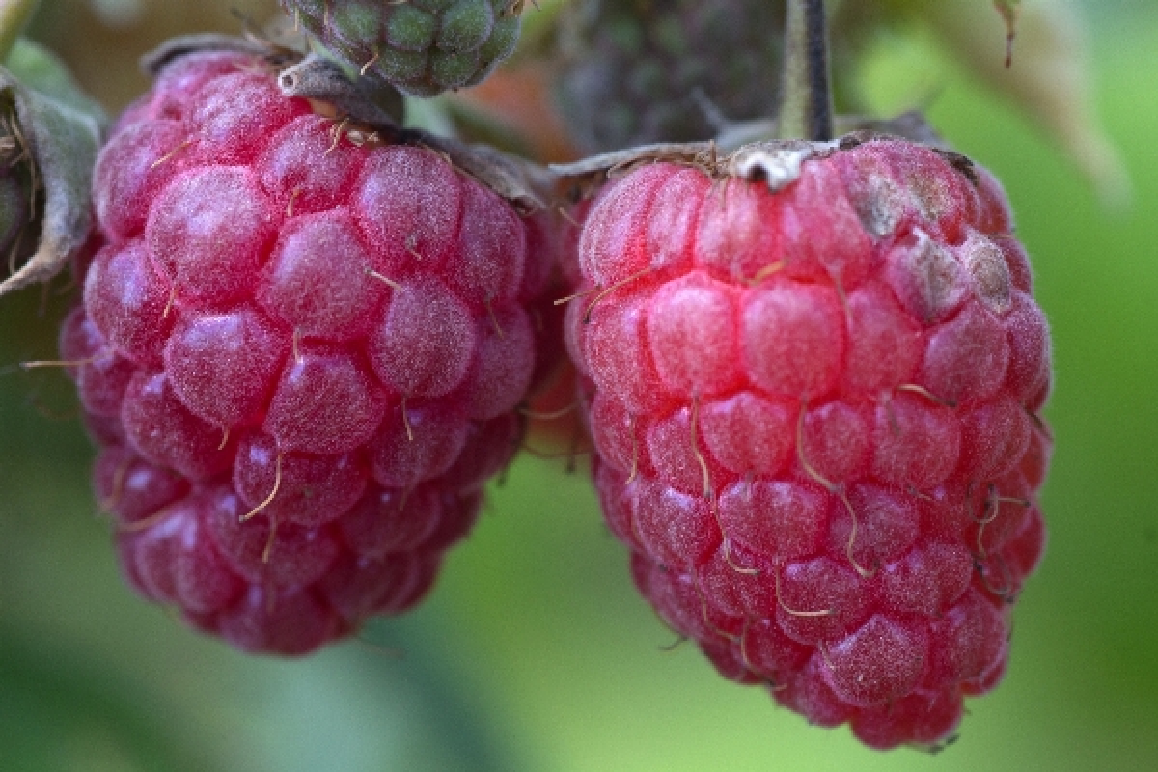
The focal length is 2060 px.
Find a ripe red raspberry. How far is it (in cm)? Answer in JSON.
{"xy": [823, 419], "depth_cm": 7.8}
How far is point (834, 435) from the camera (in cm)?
7.8
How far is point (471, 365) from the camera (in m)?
0.085
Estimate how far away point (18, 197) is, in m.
0.087
